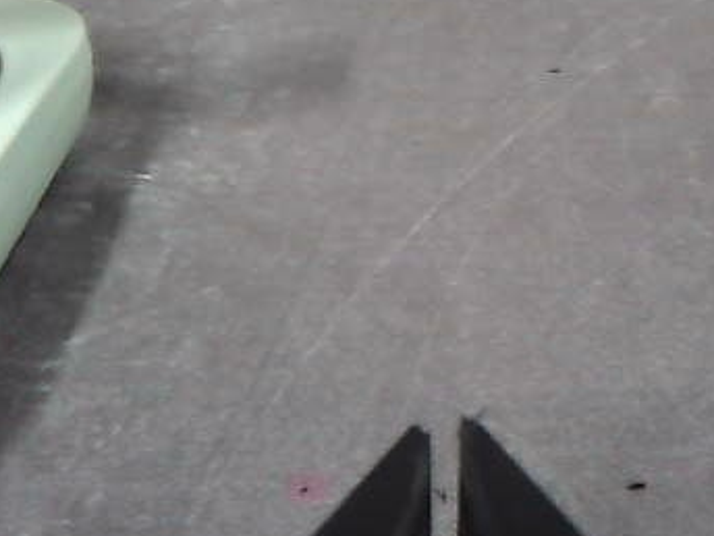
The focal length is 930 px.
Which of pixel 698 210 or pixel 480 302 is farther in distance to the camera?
pixel 698 210

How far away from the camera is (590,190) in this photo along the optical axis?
1.186ft

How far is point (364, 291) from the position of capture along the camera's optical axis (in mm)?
322

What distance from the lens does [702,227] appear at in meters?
0.337

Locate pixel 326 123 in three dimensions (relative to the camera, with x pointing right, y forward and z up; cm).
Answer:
(-1.3, 41.2, 6.4)

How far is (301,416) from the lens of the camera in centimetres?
27.8

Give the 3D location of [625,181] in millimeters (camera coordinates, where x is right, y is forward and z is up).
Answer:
(107, 364, 34)

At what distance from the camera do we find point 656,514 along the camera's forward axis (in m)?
0.242

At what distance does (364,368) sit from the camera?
0.292 meters

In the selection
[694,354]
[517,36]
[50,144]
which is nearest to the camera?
[694,354]

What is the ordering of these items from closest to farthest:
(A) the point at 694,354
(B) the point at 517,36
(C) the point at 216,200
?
1. (A) the point at 694,354
2. (C) the point at 216,200
3. (B) the point at 517,36

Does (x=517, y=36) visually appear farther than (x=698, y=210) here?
Yes

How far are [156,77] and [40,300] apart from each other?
16.2 centimetres

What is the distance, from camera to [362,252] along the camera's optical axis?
33.9cm

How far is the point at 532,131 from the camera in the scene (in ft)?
1.307

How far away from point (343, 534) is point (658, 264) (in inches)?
10.04

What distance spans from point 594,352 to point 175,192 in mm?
178

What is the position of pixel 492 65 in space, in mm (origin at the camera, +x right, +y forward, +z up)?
(66, 447, 99)

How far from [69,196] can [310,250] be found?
4.06 inches

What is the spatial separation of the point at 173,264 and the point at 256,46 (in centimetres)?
17.6

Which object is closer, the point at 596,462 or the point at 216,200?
the point at 596,462

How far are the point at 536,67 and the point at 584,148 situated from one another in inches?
2.94

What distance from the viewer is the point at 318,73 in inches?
17.73
